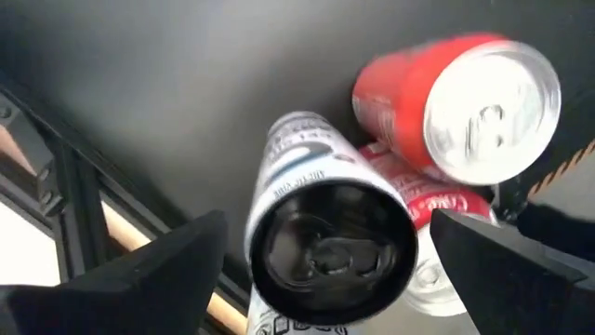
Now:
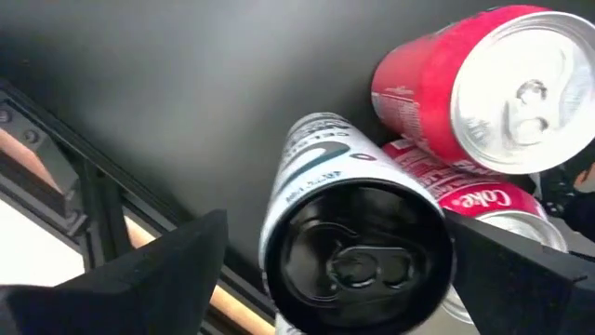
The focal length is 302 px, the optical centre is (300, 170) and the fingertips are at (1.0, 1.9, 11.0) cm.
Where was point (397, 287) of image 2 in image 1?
[366, 275]
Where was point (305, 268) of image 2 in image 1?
[286, 256]
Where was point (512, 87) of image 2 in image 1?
[477, 106]
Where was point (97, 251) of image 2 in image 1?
[71, 234]
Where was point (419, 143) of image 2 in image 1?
[393, 149]
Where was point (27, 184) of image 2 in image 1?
out of view
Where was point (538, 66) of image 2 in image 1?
[499, 89]
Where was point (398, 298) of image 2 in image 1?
[366, 285]
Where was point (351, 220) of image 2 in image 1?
[329, 215]
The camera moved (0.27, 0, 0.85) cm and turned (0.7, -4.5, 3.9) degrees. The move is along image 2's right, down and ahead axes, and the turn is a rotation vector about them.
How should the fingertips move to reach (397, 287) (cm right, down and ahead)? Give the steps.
In image 1: (366, 275)
Lens distortion: small
Without the rotation = (366, 275) rotated by (-0.7, 4.5, -3.9) degrees = (399, 276)
Parallax in y = 276 - 287 = -11 px
Pixels from centre = 276 - 170 = 106 px
Depth = (focal length · move down - pixels from centre · move ahead) / parallax = (302 · 0 - 106 · 0.85) / (-11) = (0 - 90.1) / (-11) = -90.1 / (-11) = 8.2 cm
Right of the camera = (x - centre x) · depth / focal length = (397 - 300) · 8.2 / 302 = 2.6 cm
Down from the camera = (y - centre y) · depth / focal length = (287 - 170) · 8.2 / 302 = 3.2 cm
Offset = (right, down, depth) - fingertips = (2.6, 3.2, 8.2) - (1.0, 1.9, 11.0) = (1.6, 1.3, -2.8) cm
Is that point where the fingertips would close? maybe
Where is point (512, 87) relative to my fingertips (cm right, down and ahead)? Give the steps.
In image 1: (477, 106)
Lens distortion: small
Without the rotation = (477, 106) rotated by (-0.7, 4.5, -3.9) degrees = (505, 93)
Parallax in x = 505 - 512 = -7 px, too small to triangulate
Depth by eye ≈ 10.4 cm
Right of the camera = (x - centre x) · depth / focal length = (512 - 300) · 10.4 / 302 = 7.3 cm
Down from the camera = (y - centre y) · depth / focal length = (87 - 170) · 10.4 / 302 = -2.9 cm
Offset = (right, down, depth) - fingertips = (7.3, -2.9, 10.4) - (1.0, 1.9, 11.0) = (6.3, -4.8, -0.6) cm
Is that point where the fingertips would close? no
